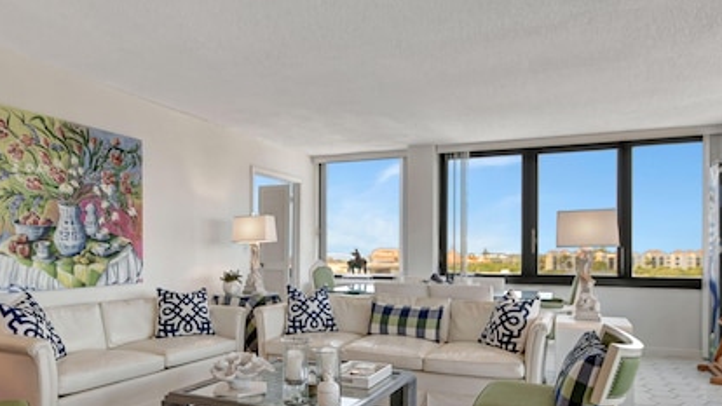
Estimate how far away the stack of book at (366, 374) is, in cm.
306.1
